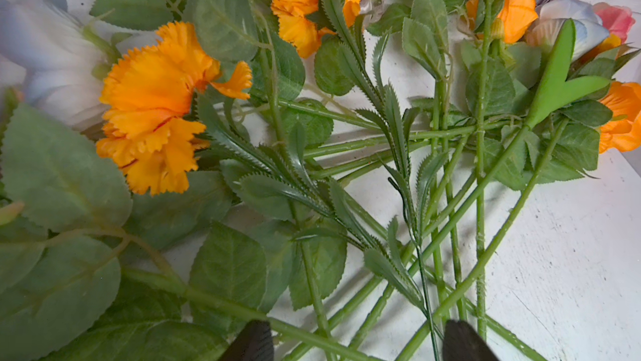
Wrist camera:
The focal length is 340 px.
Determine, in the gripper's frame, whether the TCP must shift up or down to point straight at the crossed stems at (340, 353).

down

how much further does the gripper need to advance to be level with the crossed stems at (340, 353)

1.7 in

